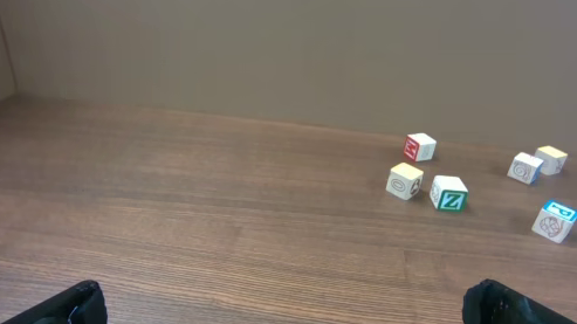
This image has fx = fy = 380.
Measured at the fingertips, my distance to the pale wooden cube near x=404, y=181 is 38 cm.
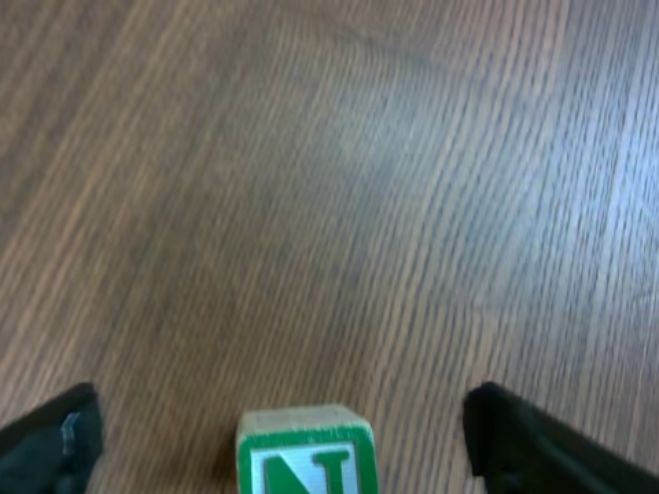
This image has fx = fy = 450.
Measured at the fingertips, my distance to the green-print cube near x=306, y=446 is 1 cm.
